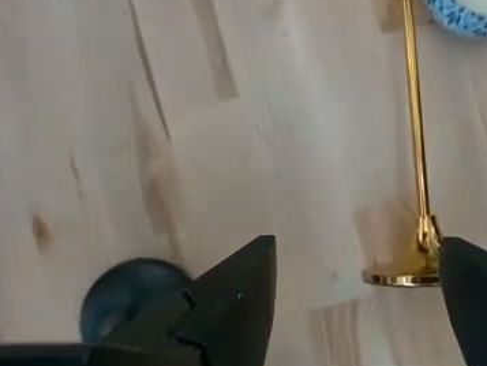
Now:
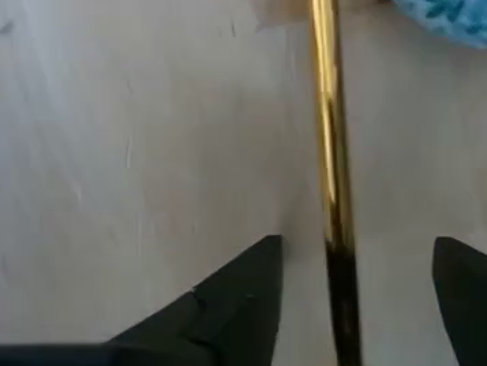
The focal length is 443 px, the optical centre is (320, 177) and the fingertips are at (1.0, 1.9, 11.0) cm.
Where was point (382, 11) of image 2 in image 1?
[432, 25]
